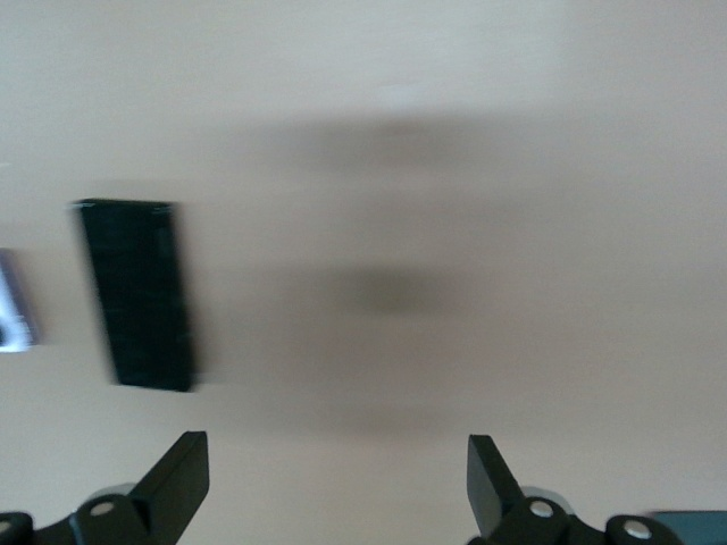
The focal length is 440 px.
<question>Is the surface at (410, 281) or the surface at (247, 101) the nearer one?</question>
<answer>surface at (247, 101)</answer>
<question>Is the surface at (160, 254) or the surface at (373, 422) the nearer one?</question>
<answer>surface at (160, 254)</answer>
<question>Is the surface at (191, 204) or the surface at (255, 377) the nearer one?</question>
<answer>surface at (191, 204)</answer>
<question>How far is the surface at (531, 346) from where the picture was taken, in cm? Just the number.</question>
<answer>34</answer>
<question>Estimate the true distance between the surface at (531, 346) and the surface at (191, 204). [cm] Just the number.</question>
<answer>27</answer>
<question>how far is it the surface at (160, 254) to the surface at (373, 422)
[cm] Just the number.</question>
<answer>22</answer>
